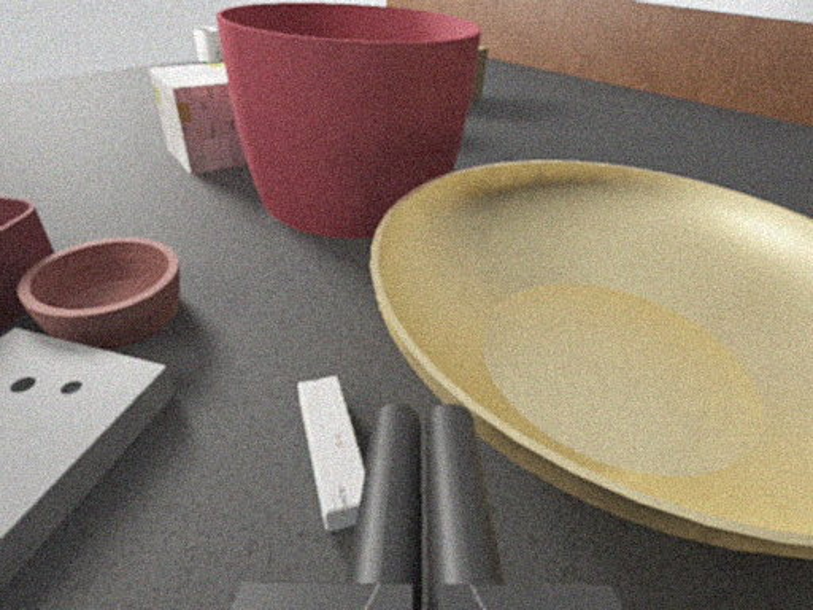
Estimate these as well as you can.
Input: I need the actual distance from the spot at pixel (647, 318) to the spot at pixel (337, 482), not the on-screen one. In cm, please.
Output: 20.3
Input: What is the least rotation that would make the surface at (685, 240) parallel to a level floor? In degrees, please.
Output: 44
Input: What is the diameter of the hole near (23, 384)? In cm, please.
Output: 1.0
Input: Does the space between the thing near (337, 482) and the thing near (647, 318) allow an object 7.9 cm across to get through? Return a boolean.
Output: false
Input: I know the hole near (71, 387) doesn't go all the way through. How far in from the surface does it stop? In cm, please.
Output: 0.4
